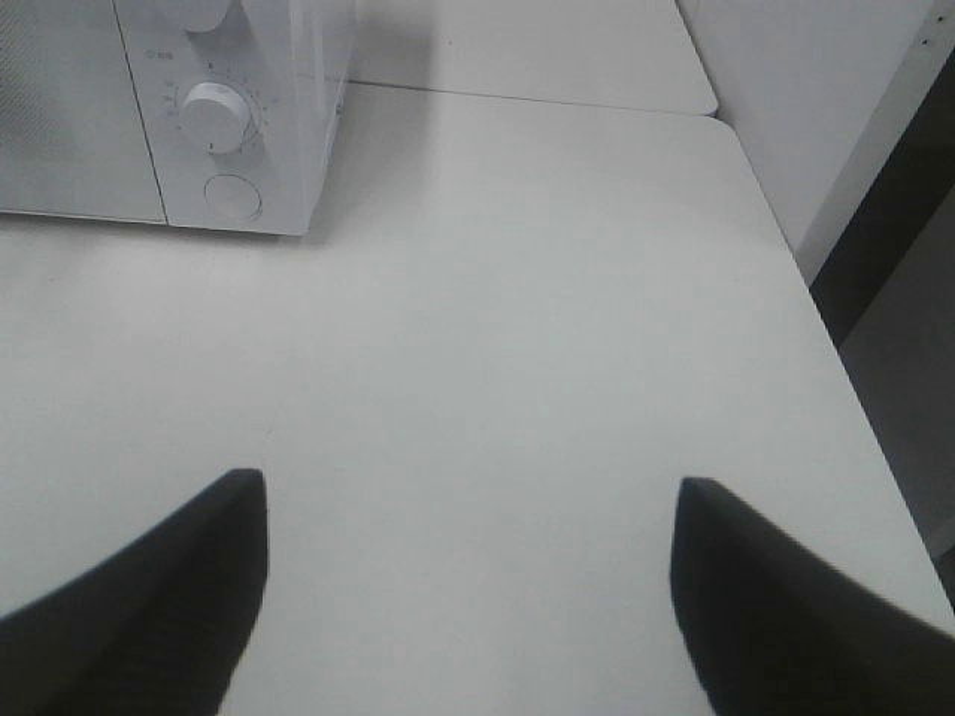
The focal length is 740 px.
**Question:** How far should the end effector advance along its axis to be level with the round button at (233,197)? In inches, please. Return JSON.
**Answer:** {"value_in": 15.5}

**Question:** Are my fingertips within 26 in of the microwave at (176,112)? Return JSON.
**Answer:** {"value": true}

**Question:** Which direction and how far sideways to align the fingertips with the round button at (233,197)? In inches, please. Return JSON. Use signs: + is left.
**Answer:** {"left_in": 6.1}

